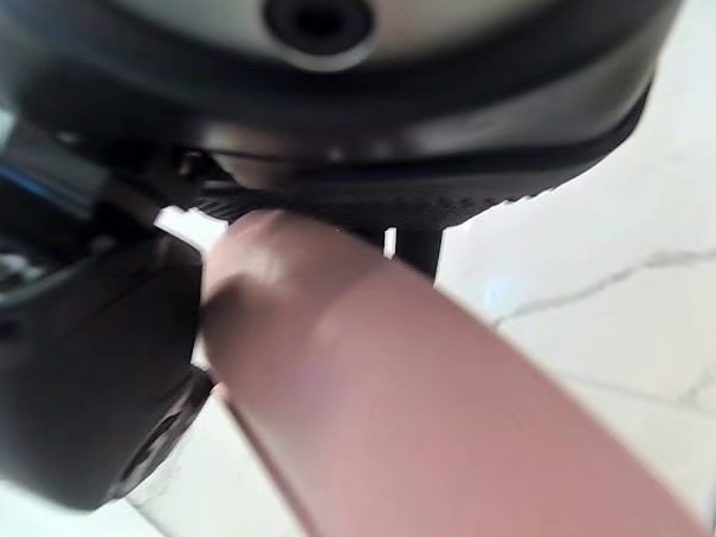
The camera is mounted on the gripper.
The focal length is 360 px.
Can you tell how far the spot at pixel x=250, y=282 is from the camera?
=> approx. 3.4 inches
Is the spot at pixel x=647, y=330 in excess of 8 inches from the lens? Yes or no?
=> yes
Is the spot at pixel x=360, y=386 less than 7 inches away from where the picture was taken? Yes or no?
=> yes
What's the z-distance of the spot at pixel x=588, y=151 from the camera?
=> approx. 2.5 inches
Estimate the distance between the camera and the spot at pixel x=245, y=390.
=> approx. 3.2 inches
